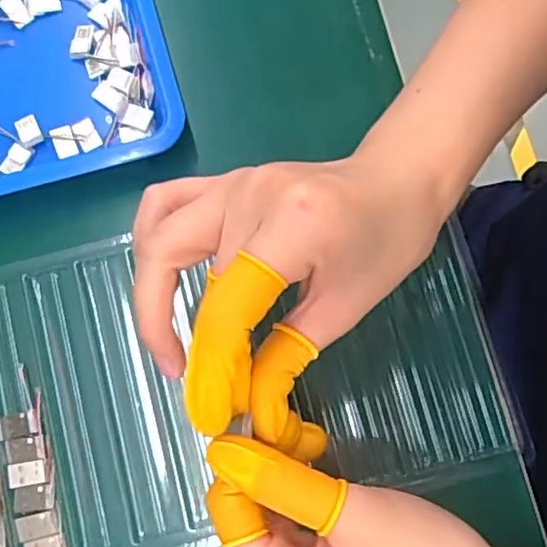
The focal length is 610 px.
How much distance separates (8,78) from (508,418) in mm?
328

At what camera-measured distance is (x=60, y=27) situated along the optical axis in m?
0.354

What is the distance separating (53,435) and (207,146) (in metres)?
0.188

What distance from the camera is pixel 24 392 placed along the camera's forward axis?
303 mm

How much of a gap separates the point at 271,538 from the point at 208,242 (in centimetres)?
10.9

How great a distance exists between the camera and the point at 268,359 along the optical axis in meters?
0.221

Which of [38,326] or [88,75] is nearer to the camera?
[38,326]

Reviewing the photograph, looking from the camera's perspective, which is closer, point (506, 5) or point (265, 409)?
point (265, 409)

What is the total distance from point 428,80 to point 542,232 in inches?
4.61

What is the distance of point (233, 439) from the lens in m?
0.212

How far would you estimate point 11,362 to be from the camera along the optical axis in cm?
30.7

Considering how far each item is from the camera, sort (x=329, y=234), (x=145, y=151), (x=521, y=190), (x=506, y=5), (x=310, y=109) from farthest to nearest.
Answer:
(x=521, y=190) > (x=310, y=109) > (x=145, y=151) > (x=506, y=5) > (x=329, y=234)

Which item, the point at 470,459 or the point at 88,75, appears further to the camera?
the point at 88,75

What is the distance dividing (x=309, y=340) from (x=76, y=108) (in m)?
0.208

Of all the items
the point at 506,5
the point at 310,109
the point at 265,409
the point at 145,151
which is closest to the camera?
the point at 265,409

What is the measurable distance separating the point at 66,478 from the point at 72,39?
245mm

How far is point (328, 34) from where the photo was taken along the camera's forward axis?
364 mm

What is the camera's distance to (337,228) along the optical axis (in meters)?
0.197

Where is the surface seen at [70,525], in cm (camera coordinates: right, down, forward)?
(-10.1, 12.6, 29.2)

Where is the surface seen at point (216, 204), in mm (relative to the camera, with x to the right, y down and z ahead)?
(-20, -24, 215)

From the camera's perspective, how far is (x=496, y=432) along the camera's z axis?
0.314m

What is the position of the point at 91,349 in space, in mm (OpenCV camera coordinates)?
(-96, 41, 315)

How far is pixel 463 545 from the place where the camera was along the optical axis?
0.213 metres
